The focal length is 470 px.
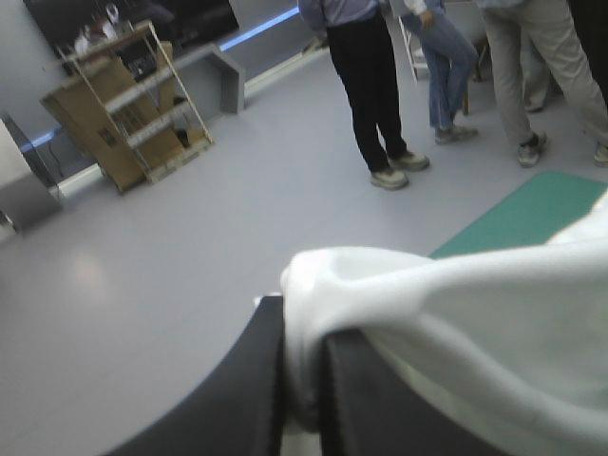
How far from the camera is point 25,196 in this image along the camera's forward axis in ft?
13.121

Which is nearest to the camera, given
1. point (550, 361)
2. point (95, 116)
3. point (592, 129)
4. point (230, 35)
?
point (550, 361)

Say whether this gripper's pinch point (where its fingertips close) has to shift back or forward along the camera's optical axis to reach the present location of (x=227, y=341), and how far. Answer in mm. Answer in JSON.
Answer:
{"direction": "forward", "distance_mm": 2028}

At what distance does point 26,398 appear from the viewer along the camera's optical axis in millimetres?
2251

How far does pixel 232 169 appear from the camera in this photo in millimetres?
3843

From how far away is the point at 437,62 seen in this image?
264.4 cm

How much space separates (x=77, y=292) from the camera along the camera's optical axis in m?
2.971

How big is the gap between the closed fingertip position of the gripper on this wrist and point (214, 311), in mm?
2338

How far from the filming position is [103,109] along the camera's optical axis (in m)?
3.848

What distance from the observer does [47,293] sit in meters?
3.109

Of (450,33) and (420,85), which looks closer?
(450,33)

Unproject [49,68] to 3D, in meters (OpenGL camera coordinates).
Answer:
(-2.345, 1.275, -4.450)

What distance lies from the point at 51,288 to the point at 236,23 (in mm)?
3634

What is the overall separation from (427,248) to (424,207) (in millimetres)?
347

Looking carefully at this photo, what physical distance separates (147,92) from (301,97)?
1528 millimetres

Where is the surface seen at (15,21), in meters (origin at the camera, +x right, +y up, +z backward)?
(-2.568, 1.658, -4.285)

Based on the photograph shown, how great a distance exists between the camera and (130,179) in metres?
4.089

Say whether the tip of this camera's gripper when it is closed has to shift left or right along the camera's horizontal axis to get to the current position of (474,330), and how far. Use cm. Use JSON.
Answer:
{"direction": "right", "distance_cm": 3.3}

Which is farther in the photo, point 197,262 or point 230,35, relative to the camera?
point 230,35

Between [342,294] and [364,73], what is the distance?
246.0 centimetres

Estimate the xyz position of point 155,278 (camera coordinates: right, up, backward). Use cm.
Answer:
(-85.8, -44.0, -279.5)

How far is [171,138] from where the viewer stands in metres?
4.296

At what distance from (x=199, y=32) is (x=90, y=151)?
206.6cm

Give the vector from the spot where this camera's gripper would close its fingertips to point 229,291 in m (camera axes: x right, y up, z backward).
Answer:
(-0.373, -0.423, -2.346)

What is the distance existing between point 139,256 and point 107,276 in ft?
0.739

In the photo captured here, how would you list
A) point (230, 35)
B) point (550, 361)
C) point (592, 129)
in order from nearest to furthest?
point (550, 361) → point (592, 129) → point (230, 35)

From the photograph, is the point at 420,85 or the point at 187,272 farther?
the point at 420,85
